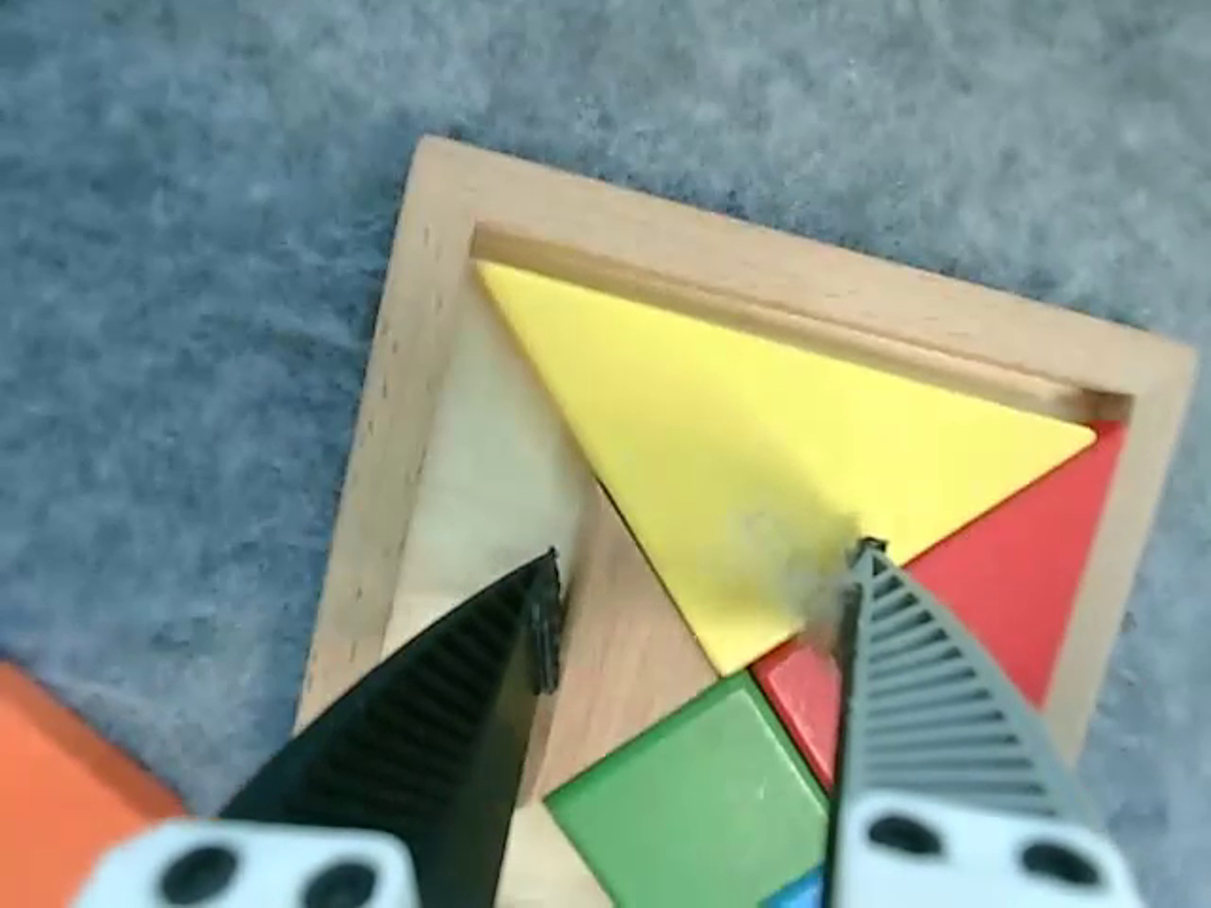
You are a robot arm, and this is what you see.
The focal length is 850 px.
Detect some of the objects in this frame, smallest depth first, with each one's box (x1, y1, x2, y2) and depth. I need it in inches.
- orange block: [0, 664, 184, 908]; 4.4 in
- wooden puzzle tray: [297, 138, 1194, 906]; 4.7 in
- yellow triangle block: [479, 263, 1094, 673]; 4.7 in
- brown wooden block: [528, 494, 717, 796]; 4.9 in
- green square block: [547, 672, 827, 908]; 5.1 in
- red triangle block: [753, 424, 1124, 785]; 5.1 in

